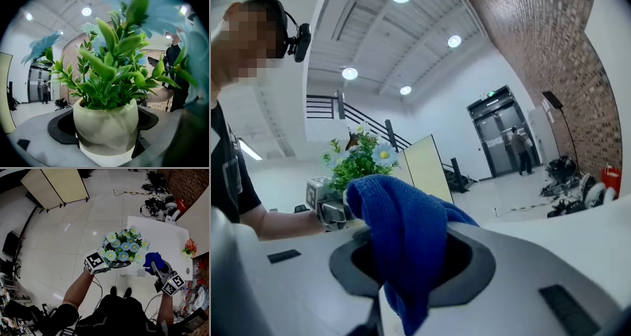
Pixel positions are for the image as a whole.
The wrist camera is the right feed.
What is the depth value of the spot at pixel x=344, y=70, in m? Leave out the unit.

2.915

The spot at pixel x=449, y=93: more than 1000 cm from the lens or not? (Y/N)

N

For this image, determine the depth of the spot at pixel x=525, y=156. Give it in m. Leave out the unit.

3.707

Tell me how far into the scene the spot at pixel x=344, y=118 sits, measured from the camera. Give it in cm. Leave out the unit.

288.4

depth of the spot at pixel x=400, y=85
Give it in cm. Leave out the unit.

565.9

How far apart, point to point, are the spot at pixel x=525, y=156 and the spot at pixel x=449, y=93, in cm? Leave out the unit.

425.0

